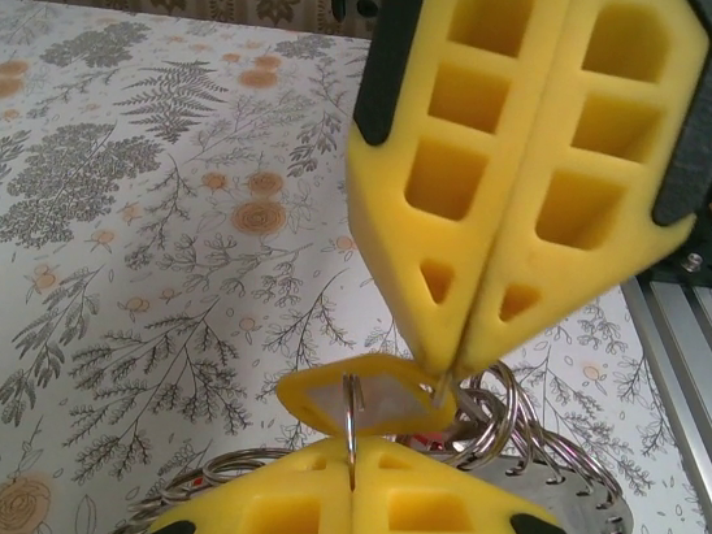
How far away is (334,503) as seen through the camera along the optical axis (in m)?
0.067

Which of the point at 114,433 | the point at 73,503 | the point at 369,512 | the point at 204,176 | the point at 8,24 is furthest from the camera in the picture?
the point at 8,24

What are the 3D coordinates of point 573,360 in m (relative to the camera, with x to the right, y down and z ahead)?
(0.128, 0.055, 0.300)

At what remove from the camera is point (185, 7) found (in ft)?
2.146

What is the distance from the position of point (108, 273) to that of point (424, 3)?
29.5 centimetres

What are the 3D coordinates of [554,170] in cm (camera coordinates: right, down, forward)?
(2.8, -1.4, 7.3)

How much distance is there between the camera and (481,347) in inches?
2.95

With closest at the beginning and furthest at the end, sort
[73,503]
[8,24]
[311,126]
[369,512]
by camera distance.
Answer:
[369,512]
[73,503]
[311,126]
[8,24]

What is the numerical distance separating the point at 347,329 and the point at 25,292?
0.640 ft

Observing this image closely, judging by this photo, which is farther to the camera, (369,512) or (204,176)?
(204,176)

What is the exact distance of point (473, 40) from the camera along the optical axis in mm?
80

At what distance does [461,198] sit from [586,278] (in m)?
0.022

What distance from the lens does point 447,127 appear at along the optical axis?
73 millimetres

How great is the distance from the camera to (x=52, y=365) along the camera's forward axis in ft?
0.867

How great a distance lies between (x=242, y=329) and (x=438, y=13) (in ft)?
0.805

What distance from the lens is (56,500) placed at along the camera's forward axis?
218 mm

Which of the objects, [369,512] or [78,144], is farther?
[78,144]

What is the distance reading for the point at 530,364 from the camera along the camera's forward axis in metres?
0.295

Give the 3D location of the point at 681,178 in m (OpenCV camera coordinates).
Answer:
(0.045, -0.012, 0.071)

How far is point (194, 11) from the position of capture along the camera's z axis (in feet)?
2.155

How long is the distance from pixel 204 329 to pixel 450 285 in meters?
0.240

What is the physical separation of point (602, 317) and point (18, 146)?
45.5 centimetres

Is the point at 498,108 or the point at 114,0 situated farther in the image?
the point at 114,0
